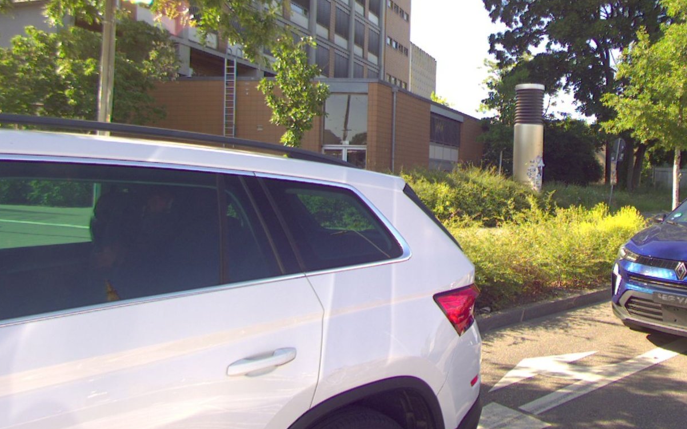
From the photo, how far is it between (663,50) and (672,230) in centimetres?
693

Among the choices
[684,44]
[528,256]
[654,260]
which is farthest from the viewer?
[684,44]

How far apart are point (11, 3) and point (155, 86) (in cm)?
1889

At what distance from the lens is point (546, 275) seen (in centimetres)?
720

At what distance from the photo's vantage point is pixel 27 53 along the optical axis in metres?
21.7

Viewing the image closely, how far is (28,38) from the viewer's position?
2101 cm

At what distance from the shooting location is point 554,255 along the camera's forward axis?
757 cm

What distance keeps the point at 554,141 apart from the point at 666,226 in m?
36.0

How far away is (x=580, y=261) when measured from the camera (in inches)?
298

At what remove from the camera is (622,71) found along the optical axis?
34.9ft

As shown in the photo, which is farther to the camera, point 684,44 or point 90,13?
point 684,44

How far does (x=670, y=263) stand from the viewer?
4801 mm

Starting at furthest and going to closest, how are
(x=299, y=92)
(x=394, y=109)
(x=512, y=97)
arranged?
1. (x=394, y=109)
2. (x=512, y=97)
3. (x=299, y=92)

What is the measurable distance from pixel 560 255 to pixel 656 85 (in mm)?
5347

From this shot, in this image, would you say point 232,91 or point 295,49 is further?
point 232,91

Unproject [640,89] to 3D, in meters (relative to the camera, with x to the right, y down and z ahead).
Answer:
(5.86, -2.35, 10.51)

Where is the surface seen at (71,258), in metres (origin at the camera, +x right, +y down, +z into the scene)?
(-1.28, 0.20, 2.87)

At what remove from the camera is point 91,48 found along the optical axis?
69.9 ft

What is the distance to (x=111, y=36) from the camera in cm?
473

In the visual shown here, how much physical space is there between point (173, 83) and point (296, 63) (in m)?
10.3

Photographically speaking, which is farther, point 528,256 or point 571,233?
point 571,233

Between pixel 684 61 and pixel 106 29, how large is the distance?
10.5 meters

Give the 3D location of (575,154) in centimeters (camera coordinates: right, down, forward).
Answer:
(1700, -420, 3970)
